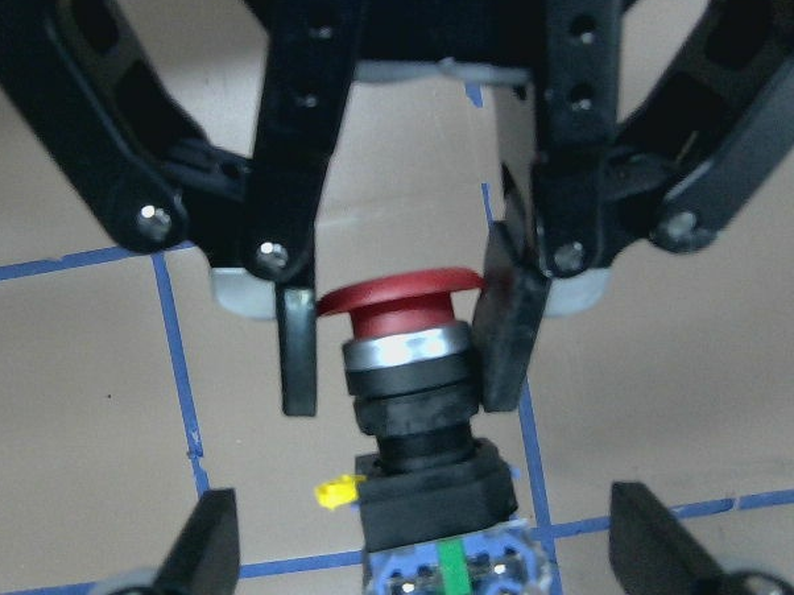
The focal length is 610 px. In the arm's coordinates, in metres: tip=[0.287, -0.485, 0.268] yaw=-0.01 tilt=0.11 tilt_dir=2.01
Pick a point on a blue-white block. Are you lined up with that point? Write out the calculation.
Blue-white block: at (458, 571)
Where the gripper would land: (419, 499)
Error right in the picture ~ 0.007 m
Error up in the picture ~ -0.002 m
Picture right, in the arm's axes = (cos(yaw), sin(yaw)) = (cos(-0.01), sin(-0.01)) = (1.000, -0.010)
Picture up, in the arm's axes = (-sin(yaw), cos(yaw)) = (0.010, 1.000)
Move = error right * picture right + error up * picture up = 0.007 * (1.000, -0.010) + (-0.002) * (0.010, 1.000) = (0.007, -0.002) m
Goal = tip + move = (0.287, -0.485) + (0.007, -0.002) = (0.294, -0.487) m
Length of the move = sqrt(0.007**2 + (-0.002)**2) = 0.007 m
Lined up (within 0.02 m)? 0.007 < 0.02, so yes
